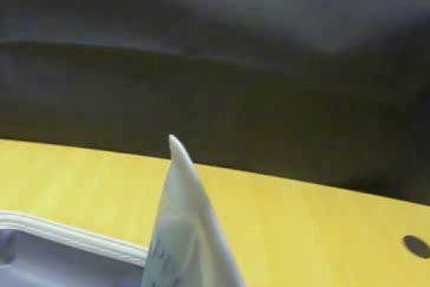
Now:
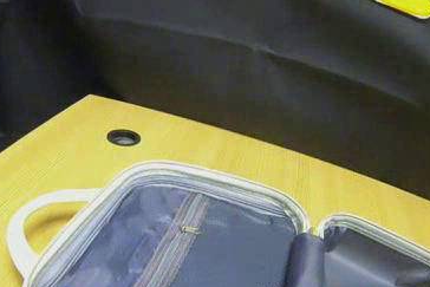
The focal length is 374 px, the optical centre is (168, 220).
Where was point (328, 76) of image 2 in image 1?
[56, 48]
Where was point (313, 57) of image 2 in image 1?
[34, 31]
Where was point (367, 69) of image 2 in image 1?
[99, 26]
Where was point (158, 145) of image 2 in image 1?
out of view
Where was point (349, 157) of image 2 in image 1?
[113, 139]
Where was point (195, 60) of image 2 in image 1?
out of view
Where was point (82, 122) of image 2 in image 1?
out of view
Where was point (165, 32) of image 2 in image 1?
out of view
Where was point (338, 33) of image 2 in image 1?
out of view
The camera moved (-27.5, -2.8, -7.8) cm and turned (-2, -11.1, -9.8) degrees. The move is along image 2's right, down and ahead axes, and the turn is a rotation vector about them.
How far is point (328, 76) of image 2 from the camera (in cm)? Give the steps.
In image 1: (56, 48)
Lens distortion: too large to triangulate
Depth by eye ≈ 52.2 cm
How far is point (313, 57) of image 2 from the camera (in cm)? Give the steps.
In image 1: (34, 31)
Lens distortion: too large to triangulate
Depth by eye ≈ 51.1 cm
